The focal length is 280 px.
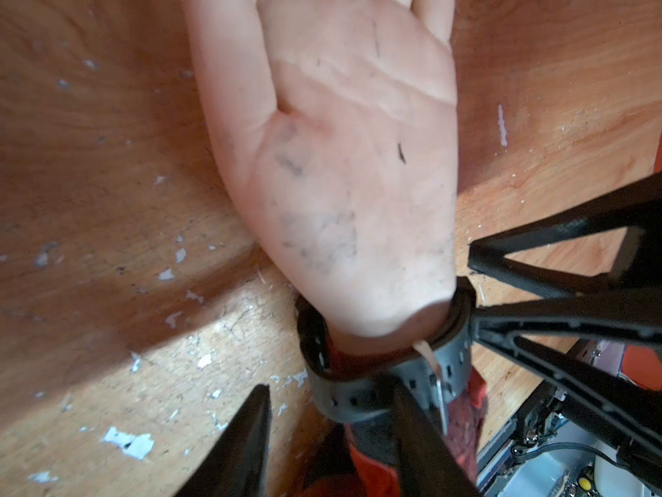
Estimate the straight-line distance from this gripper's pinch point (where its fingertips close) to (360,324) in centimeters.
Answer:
2.6

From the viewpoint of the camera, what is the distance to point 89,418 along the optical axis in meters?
0.099

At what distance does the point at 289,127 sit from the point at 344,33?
28 millimetres

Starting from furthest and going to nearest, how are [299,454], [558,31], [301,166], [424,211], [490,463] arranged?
[490,463], [558,31], [299,454], [424,211], [301,166]

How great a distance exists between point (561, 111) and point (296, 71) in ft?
0.826

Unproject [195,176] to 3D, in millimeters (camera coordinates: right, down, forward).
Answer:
(-48, -24, 98)

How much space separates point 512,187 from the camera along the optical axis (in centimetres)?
20.9

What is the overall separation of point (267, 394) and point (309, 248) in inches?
2.05

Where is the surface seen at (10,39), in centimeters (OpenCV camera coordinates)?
(-8.2, -5.0, 6.9)

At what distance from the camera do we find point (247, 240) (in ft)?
0.373

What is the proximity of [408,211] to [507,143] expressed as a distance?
152mm

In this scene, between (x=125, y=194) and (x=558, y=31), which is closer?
(x=125, y=194)

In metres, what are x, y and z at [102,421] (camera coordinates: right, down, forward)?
(-0.083, 0.059, 0.102)

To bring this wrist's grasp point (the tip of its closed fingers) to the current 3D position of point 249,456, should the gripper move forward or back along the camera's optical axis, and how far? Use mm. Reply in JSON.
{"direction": "back", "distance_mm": 18}

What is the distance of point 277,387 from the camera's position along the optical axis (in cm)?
13.9

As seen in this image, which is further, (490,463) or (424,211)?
(490,463)

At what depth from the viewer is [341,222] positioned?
7.9cm

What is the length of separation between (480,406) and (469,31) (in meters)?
0.178

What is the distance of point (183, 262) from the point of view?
0.103m

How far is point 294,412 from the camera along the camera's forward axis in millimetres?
149

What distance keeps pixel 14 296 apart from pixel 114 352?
0.032 metres

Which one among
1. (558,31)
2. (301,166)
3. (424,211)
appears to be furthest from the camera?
(558,31)

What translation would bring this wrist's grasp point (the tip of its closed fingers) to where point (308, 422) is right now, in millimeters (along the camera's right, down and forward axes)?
(-11, 42, 59)

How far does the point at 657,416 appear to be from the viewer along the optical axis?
10.2cm

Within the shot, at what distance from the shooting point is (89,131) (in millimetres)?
81

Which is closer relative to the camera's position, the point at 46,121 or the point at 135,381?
the point at 46,121

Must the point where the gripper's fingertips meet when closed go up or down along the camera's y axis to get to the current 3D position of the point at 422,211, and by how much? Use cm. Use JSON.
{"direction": "up", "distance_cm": 6.0}
